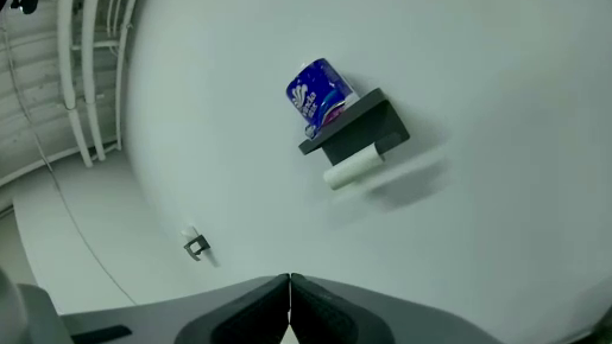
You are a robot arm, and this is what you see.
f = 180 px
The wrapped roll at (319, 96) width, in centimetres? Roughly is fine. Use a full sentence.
The span of the wrapped roll at (319, 96) from edge to edge is 9cm.
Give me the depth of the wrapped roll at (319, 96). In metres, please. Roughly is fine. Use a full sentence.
The wrapped roll at (319, 96) lies at roughly 0.27m from the camera.
